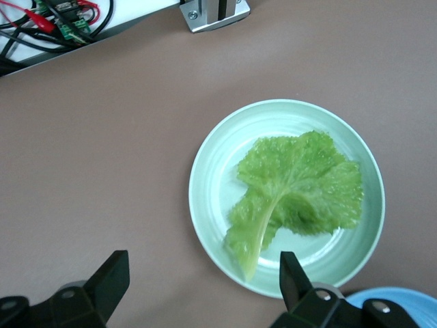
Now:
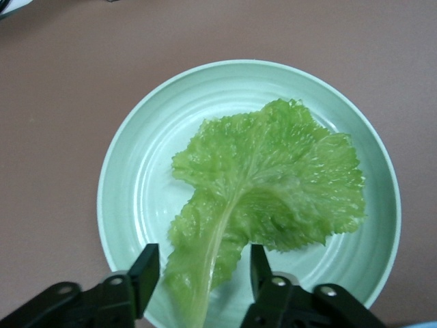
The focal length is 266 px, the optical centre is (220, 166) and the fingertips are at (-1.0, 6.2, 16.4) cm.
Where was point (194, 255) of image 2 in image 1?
[248, 231]
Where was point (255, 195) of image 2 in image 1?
[290, 196]
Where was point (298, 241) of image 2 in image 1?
[313, 230]
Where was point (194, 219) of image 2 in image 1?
[248, 207]
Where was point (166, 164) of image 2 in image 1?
[229, 167]
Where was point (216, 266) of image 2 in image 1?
[261, 240]
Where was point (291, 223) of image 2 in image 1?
[311, 218]
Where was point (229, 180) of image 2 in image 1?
[275, 185]
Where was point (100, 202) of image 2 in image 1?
[190, 191]
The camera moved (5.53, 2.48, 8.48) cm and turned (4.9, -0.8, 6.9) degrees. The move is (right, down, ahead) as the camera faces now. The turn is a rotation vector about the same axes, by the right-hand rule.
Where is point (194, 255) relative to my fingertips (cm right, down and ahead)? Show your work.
Same point in image 1: (248, 231)
Lens distortion: small
With the camera's turn undone = (248, 231) rotated by (-4.9, 0.8, -6.9) degrees = (262, 252)
Parallax in x = 262 − 194 = 68 px
Pixels from centre = 262 − 220 = 42 px
Depth = (focal length × move right − pixels from centre × move ahead) / parallax = (266 × 5.53 − 42 × 8.48) / 68 = (1470.98 − 356.16) / 68 = 1114.82 / 68 = 16.4 cm
Right of the camera = (x − centre x) × depth / focal length = (194 − 220) × 16.4 / 266 = -1.6 cm
Down from the camera = (y − centre y) × depth / focal length = (255 − 166) × 16.4 / 266 = 5.5 cm
From the fingertips = (right, down, depth) − fingertips = (-1.6, 5.5, 16.4) − (-1.0, 6.2, 16.4) = (-0.6, -0.7, 0.0) cm
Between the fingers? yes
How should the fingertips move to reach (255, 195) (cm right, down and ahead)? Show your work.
Same point in image 1: (290, 196)
Lens distortion: small
With the camera's turn undone = (290, 196) rotated by (-4.9, 0.8, -6.9) degrees = (299, 210)
Parallax in x = 299 − 255 = 44 px
Pixels from centre = 299 − 220 = 79 px
Depth = (focal length × move right − pixels from centre × move ahead) / parallax = (266 × 5.53 − 79 × 8.48) / 44 = (1470.98 − 669.92) / 44 = 801.06 / 44 = 18.2 cm
Right of the camera = (x − centre x) × depth / focal length = (255 − 220) × 18.2 / 266 = 2.4 cm
Down from the camera = (y − centre y) × depth / focal length = (195 − 166) × 18.2 / 266 = 2.0 cm
From the fingertips = (right, down, depth) − fingertips = (2.4, 2.0, 18.2) − (-1.0, 6.2, 16.4) = (3.4, -4.2, 1.8) cm
Between the fingers? no
